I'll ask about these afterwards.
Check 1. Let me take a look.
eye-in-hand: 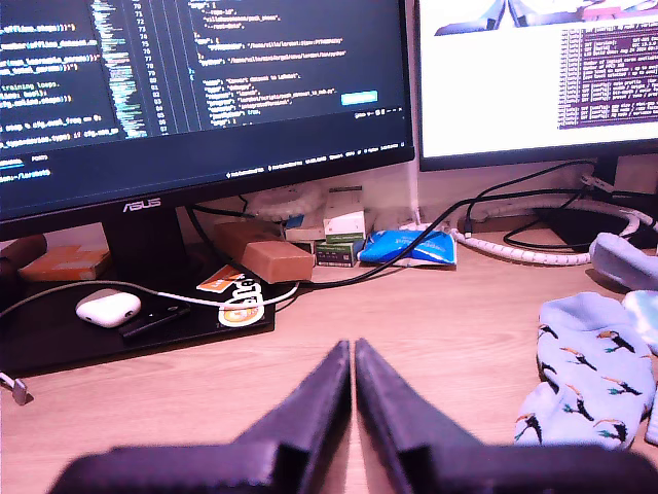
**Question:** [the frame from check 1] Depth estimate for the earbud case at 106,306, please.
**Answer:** 0.498 m

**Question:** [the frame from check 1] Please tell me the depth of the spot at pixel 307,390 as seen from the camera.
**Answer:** 0.099 m

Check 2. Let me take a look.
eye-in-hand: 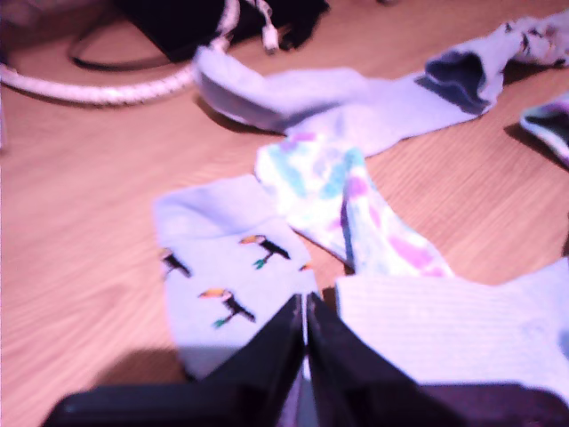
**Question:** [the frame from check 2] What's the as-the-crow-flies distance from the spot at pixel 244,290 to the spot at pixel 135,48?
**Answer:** 0.266 m

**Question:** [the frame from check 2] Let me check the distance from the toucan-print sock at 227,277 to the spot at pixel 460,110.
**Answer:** 0.237 m

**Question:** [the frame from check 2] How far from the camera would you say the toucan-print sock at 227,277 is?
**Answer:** 0.213 m

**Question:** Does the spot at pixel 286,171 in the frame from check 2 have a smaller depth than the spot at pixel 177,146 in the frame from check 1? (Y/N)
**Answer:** Y

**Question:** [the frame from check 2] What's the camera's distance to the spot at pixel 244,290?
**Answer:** 0.208 m

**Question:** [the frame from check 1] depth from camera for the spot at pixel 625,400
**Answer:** 0.311 m

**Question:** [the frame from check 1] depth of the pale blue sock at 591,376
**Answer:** 0.342 m

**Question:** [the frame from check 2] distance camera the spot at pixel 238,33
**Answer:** 0.377 m

